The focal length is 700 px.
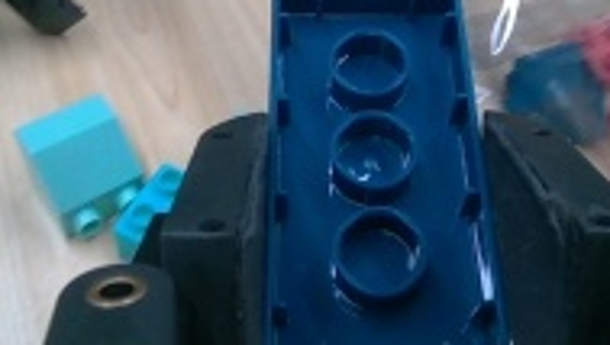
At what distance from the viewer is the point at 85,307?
0.208 ft

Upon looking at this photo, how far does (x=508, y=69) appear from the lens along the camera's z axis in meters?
0.30

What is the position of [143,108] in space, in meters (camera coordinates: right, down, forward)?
(-0.066, -0.027, 0.286)

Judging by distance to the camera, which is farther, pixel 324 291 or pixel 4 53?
pixel 4 53

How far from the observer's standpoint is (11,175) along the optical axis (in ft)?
0.86

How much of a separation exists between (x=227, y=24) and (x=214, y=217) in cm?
26.2

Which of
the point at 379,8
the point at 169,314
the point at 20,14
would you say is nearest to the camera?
the point at 169,314

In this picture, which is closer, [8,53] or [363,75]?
[363,75]

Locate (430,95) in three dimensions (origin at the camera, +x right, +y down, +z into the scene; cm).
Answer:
(1.8, -1.1, 10.0)

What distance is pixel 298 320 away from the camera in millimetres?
86

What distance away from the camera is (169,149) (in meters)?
0.28

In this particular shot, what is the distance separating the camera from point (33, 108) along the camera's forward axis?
0.28 m

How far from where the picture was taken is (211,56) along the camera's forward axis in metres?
0.31

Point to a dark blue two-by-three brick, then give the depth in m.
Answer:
(376, 104), 0.097 m

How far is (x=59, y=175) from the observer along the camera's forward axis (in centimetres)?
23.4

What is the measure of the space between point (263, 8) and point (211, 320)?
277 mm

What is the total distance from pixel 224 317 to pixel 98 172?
182mm

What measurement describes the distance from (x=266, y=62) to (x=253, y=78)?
12 mm
